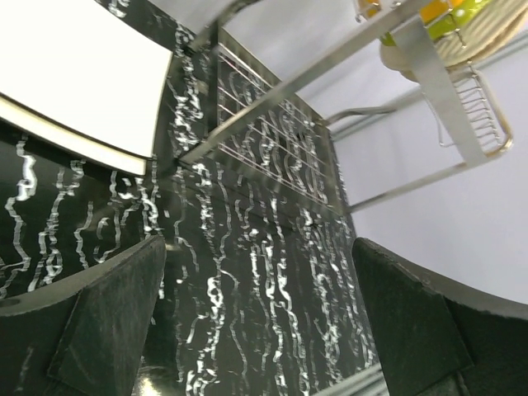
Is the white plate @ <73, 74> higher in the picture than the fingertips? yes
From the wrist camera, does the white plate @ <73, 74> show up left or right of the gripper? left
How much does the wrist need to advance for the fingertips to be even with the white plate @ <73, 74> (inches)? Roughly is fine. 11
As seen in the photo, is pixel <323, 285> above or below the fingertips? below
